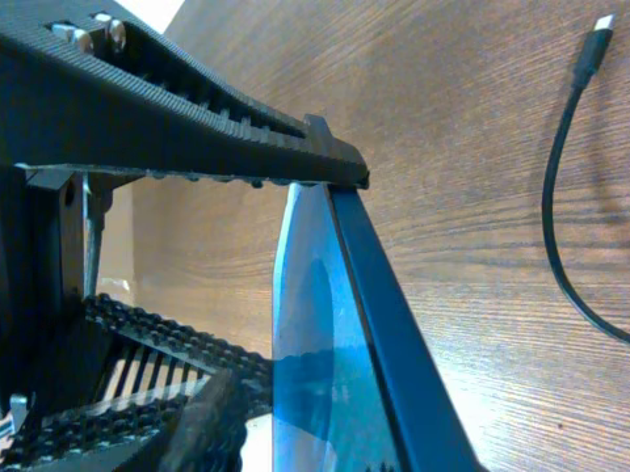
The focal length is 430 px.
**Question:** Distance of pixel [187, 420] from the lens?
A. 5.6 inches
B. 11.7 inches
C. 1.3 inches
D. 2.7 inches
**Answer:** D.

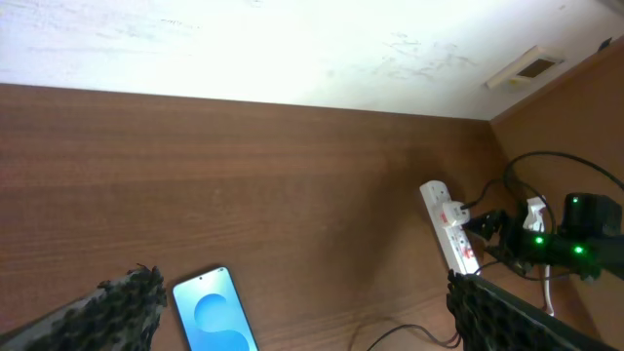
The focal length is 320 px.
**Question:** Distance of pixel [91, 178] from the lens?
A. 16.1 inches
B. 8.4 inches
**Answer:** A.

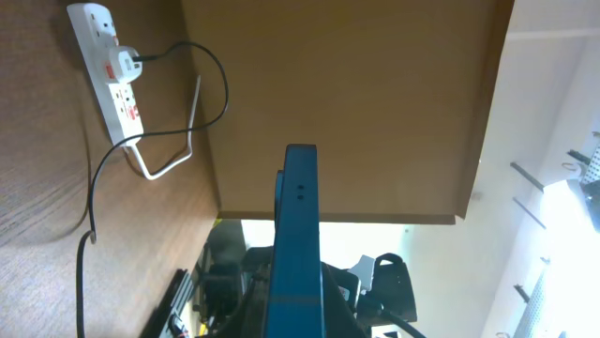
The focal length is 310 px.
**Question:** Distance of pixel [572, 257] from the lens?
A. 36.8 inches
B. 70.5 inches
**Answer:** B.

